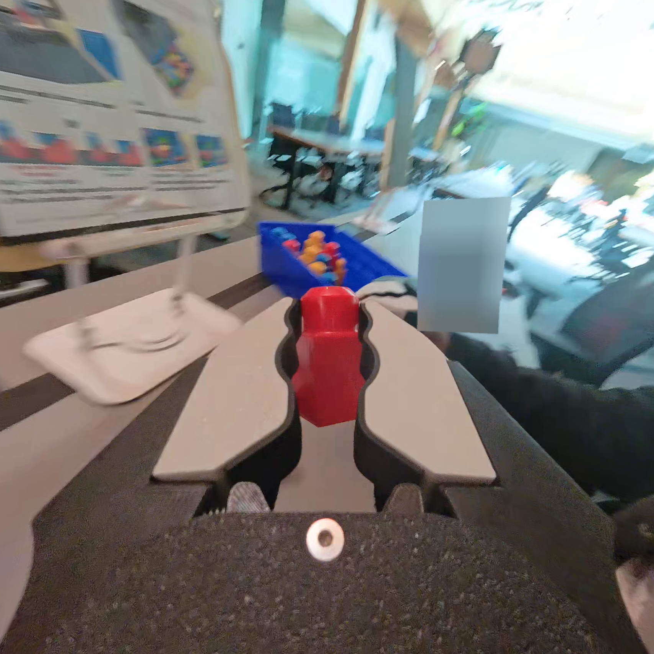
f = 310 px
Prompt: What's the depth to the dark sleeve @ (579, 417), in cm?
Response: 38.3

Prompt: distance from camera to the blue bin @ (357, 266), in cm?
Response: 71.8

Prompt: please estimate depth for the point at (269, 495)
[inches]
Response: 11.8

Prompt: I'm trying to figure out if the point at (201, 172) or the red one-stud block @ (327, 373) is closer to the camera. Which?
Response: red one-stud block @ (327, 373)

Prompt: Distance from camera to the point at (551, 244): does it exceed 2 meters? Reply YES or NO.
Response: YES

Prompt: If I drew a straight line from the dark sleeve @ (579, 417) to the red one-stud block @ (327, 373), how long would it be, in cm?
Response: 41.2

